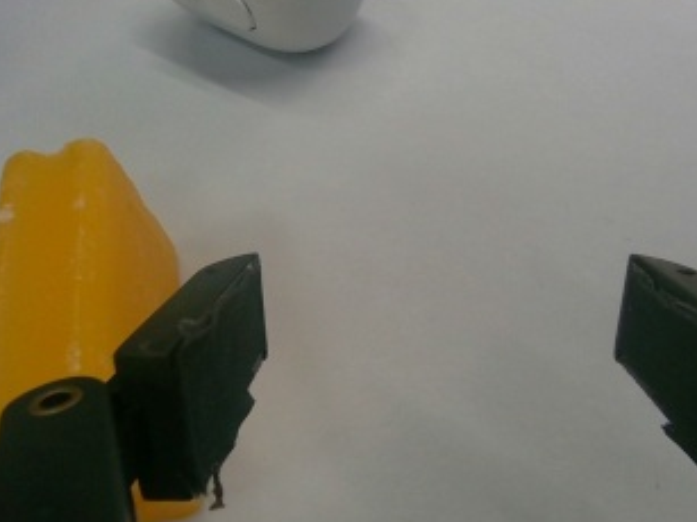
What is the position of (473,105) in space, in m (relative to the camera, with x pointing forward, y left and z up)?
(0.252, -0.065, 0.081)

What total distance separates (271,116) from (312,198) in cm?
6.2

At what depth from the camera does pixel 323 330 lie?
193 mm

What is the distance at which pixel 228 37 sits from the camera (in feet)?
1.007

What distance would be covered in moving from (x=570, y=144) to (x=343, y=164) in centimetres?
11.1

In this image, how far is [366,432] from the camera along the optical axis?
170 mm

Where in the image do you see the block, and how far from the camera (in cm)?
(64,291), 13.3 cm

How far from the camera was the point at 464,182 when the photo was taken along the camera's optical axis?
22.4 cm

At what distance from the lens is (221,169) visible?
24.6cm

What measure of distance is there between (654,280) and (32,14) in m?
0.404

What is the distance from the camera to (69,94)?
29.2 centimetres

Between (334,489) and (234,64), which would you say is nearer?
(334,489)

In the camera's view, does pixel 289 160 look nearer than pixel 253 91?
Yes

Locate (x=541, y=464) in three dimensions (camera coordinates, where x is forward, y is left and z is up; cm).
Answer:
(15.6, -6.3, -6.7)

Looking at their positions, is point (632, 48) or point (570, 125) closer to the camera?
point (570, 125)

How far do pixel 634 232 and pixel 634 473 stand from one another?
0.098 meters

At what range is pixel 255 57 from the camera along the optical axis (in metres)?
0.293

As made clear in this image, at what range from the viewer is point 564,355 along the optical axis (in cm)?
17.5
